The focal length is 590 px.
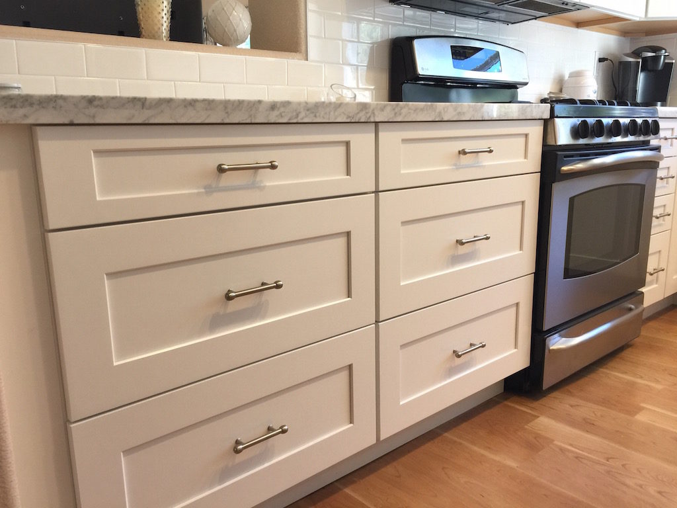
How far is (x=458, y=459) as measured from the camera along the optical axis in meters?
1.55

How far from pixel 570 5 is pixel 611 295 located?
3.65 ft

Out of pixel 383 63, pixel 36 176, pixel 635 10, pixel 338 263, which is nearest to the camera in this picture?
pixel 36 176

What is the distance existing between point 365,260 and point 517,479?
68 cm

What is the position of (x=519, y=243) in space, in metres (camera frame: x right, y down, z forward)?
(0.53, -0.03, 1.73)

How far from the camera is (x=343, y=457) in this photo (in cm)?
136

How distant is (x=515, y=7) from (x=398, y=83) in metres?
0.58

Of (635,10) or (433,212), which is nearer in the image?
(433,212)

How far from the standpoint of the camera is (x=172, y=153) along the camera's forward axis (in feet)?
3.24

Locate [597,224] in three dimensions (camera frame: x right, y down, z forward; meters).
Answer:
(0.86, -0.10, 1.94)

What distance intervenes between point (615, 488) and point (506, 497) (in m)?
0.27

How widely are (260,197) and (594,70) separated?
2.50 meters

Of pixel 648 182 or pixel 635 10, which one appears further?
pixel 635 10

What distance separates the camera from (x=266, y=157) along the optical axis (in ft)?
3.64

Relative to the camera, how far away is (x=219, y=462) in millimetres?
1130

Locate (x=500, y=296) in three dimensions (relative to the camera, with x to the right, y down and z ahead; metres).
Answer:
(0.46, 0.12, 1.69)

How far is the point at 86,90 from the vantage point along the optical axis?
1.42m

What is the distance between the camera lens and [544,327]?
1.82 m

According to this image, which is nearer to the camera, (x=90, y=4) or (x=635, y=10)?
(x=90, y=4)

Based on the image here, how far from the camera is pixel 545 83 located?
2.67 metres

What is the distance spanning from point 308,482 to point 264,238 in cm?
65

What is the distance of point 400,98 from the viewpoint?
1990 millimetres

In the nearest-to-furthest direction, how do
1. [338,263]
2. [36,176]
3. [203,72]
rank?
[36,176], [338,263], [203,72]
